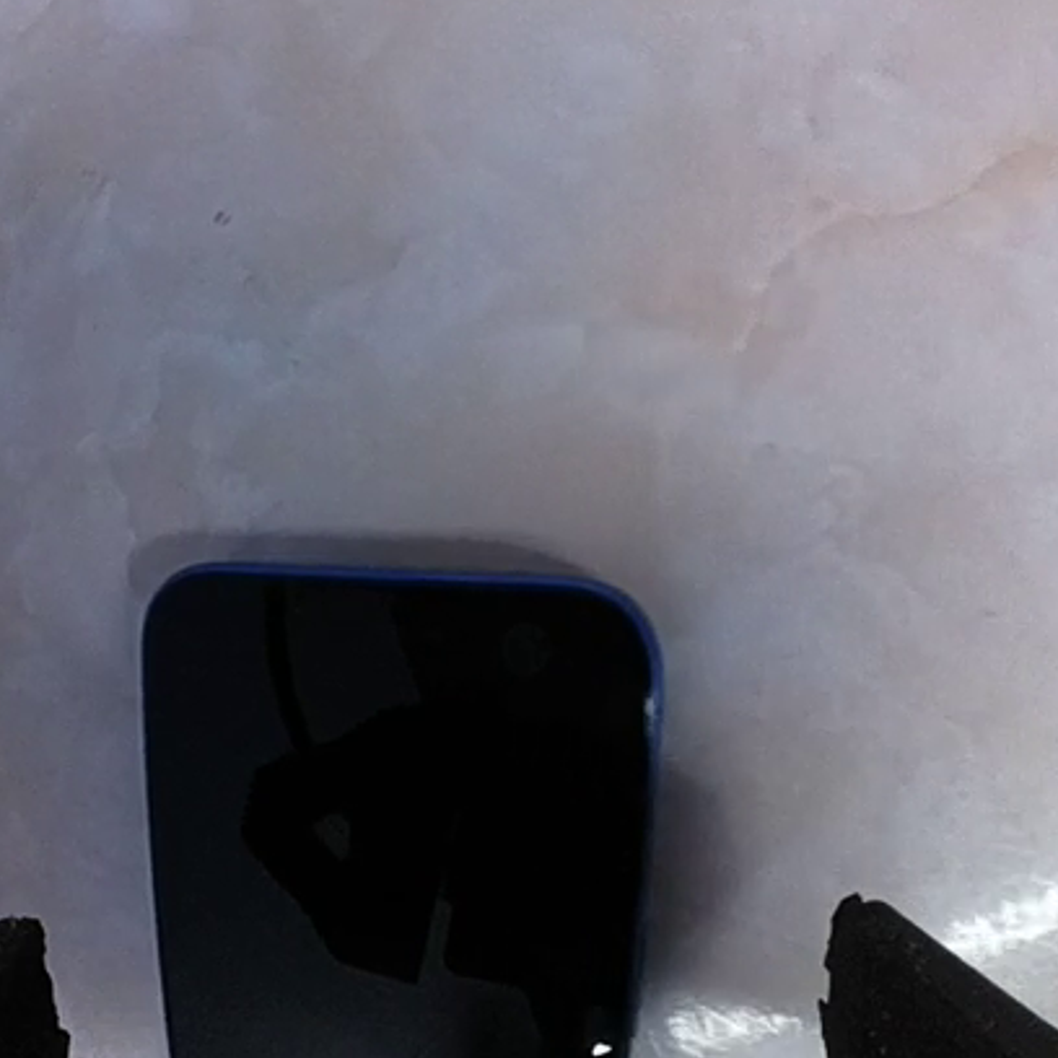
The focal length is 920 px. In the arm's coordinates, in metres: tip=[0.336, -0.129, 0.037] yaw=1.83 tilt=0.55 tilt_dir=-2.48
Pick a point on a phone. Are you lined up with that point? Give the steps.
Phone: at (405, 763)
Going straight down, the gripper lands at: (472, 912)
Error right in the picture ≈ -0.008 m
Error up in the picture ≈ 0.021 m
Picture right, in the arm's axes = (cos(yaw), sin(yaw)) = (cos(1.83), sin(1.83)) = (-0.256, 0.967)
Picture up, in the arm's axes = (-sin(yaw), cos(yaw)) = (-0.967, -0.256)
Move = error right * picture right + error up * picture up = -0.008 * (-0.256, 0.967) + 0.021 * (-0.967, -0.256) = (-0.018, -0.013) m
Goal = tip + move = (0.336, -0.129) + (-0.018, -0.013) = (0.318, -0.142) m
Distance to move = sqrt((-0.018)^2 + (-0.013)^2) = 0.022 m
Lined up (within 0.02 m)? 0.022 >= 0.02, so no
